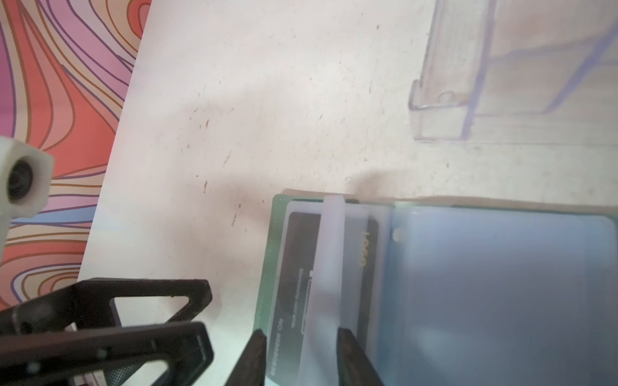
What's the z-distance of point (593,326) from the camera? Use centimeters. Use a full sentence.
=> The depth of point (593,326) is 8.2 centimetres.
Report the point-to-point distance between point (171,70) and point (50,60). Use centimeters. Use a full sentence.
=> The estimated distance from point (50,60) to point (171,70) is 25.7 centimetres.
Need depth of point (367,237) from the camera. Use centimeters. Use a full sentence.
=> From where the picture was taken, point (367,237) is about 12.8 centimetres away.
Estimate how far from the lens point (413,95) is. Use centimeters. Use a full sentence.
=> Point (413,95) has a depth from the camera of 13.3 centimetres.
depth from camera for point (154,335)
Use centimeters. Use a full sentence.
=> The estimated depth of point (154,335) from the camera is 9.0 centimetres.
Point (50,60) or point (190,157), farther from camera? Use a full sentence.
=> In this photo, of point (50,60) and point (190,157), the more distant one is point (50,60).
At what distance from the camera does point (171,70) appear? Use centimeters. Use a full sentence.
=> From the lens, point (171,70) is about 33.8 centimetres away.
